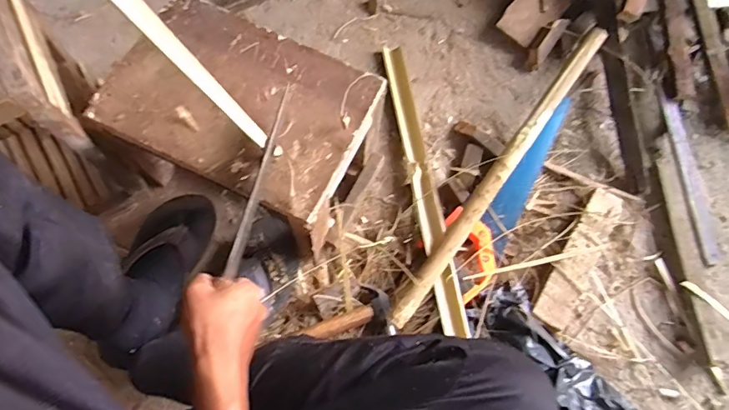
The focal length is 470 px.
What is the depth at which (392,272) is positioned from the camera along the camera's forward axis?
0.76 metres

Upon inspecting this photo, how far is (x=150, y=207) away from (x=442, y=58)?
1.958 feet

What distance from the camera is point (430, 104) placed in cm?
86.9

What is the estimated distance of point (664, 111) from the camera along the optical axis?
34.89 inches

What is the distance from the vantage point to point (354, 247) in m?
0.77

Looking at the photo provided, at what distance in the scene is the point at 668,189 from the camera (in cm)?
84.0

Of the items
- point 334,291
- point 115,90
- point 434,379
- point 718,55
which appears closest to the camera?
point 434,379

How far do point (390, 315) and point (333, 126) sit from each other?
11.50 inches

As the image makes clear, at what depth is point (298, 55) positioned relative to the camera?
2.077ft

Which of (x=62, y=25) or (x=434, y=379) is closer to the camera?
(x=434, y=379)

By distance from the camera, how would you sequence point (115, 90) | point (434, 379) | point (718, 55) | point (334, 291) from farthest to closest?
point (718, 55), point (334, 291), point (115, 90), point (434, 379)

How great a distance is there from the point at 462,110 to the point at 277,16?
1.361 feet

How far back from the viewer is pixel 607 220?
0.80 m

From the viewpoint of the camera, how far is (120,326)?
583mm

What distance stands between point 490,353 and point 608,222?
456mm

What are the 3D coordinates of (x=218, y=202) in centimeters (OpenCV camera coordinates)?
(-24.3, -0.5, 78.2)

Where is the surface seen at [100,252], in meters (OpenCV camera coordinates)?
(-0.290, 0.052, 0.515)

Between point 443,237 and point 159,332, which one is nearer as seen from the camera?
point 159,332

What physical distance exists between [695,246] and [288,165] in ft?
2.35

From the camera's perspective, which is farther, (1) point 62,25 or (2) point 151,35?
(1) point 62,25

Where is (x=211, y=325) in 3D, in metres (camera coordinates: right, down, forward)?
(-0.143, 0.112, 0.437)

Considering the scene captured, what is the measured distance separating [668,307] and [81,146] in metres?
0.92

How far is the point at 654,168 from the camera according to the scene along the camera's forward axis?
2.843 feet
